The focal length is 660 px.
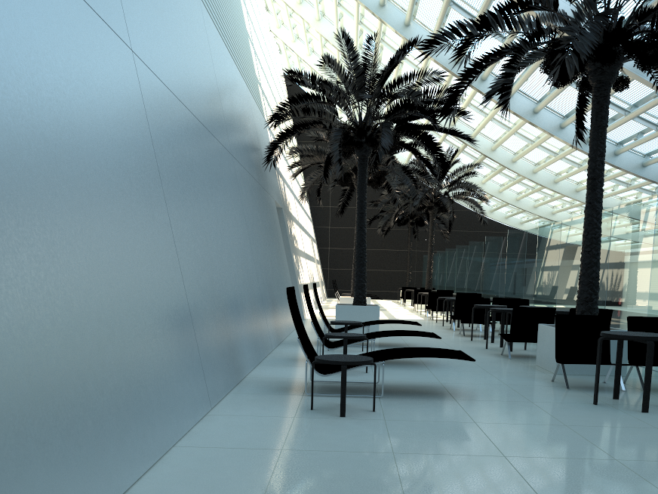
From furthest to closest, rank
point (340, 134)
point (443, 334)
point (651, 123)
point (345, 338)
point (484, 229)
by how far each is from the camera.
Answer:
1. point (484, 229)
2. point (651, 123)
3. point (443, 334)
4. point (340, 134)
5. point (345, 338)

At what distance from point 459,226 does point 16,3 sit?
122 ft

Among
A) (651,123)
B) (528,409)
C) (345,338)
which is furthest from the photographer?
(651,123)

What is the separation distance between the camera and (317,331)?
9.51 meters

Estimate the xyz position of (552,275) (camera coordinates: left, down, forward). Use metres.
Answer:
(-5.00, 0.63, 14.73)

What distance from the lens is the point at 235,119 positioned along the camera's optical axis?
498 inches

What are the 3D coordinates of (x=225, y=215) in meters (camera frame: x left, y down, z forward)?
(1.42, -0.41, 9.25)

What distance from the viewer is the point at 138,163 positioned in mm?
5568

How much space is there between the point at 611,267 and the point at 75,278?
10289 millimetres

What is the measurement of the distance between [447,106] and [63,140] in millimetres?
7705

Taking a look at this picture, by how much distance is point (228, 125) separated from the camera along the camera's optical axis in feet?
37.9

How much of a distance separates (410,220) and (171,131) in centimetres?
3023

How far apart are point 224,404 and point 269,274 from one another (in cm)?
670

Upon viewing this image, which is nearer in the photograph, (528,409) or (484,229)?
(528,409)

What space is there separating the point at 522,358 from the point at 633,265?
2336 millimetres

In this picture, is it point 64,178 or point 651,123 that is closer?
point 64,178

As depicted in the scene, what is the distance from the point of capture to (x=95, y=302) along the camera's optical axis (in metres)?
3.93

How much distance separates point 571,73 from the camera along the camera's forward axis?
819cm

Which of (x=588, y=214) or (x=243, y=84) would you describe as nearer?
(x=588, y=214)

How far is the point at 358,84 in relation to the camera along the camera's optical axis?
15.6 metres

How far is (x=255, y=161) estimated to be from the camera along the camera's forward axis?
1471 centimetres

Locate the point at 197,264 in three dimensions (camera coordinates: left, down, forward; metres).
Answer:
(1.35, 0.19, 6.86)

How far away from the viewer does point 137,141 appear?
18.7ft
